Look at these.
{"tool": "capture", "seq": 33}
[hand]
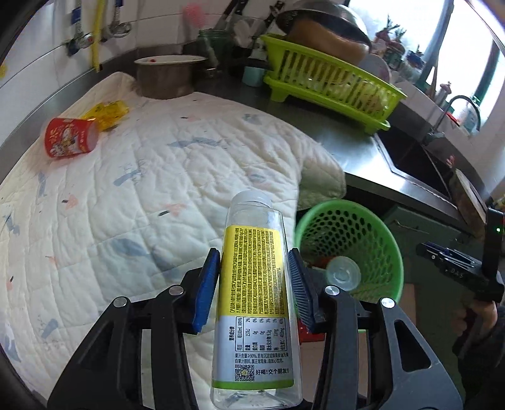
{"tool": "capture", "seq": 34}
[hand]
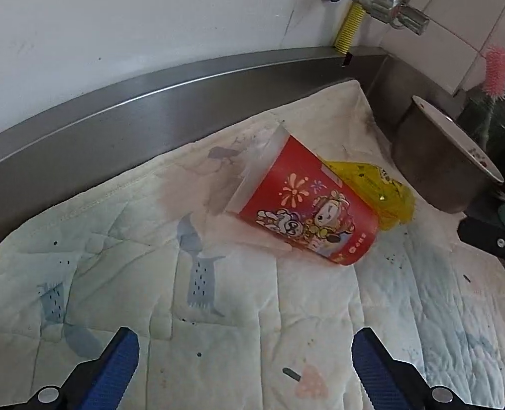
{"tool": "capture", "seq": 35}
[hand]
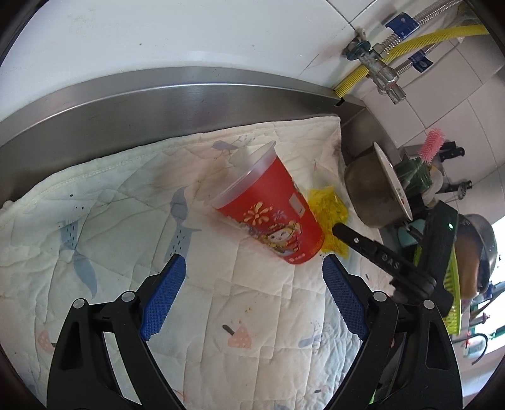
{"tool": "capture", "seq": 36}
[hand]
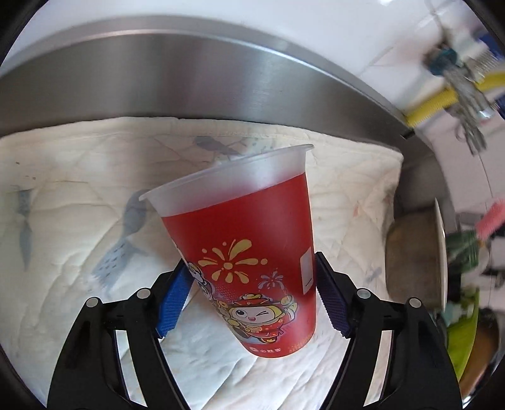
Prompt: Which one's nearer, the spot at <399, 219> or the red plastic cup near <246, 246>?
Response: the red plastic cup near <246, 246>

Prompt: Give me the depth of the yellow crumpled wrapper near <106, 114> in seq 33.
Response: 26.3 centimetres

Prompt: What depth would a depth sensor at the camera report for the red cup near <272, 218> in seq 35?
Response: 16.8 centimetres

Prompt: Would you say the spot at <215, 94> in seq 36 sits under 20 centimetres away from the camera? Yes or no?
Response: yes

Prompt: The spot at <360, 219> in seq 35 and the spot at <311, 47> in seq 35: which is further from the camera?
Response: the spot at <360, 219> in seq 35

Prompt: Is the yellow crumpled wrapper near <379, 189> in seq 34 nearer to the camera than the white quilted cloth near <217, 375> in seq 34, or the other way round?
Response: the white quilted cloth

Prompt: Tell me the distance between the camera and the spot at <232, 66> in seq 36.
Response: 7.9 centimetres

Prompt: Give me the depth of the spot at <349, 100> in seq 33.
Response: 42.7 centimetres

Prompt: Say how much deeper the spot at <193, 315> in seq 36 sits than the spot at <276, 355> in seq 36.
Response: 2.7 centimetres

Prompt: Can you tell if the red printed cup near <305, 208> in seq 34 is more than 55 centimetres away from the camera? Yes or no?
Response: no

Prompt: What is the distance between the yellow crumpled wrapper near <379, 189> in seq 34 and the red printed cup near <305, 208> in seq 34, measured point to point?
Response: 10.6 centimetres

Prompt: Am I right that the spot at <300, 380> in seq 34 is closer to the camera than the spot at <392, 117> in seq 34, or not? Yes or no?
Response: yes

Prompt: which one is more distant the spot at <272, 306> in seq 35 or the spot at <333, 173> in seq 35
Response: the spot at <333, 173> in seq 35

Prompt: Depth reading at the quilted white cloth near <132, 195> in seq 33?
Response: 22.4 centimetres

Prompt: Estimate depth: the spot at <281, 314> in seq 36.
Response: 8.4 centimetres

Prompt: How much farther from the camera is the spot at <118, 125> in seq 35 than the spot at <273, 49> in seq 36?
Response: 2.4 centimetres

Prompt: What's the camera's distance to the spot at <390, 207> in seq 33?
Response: 43.3 centimetres

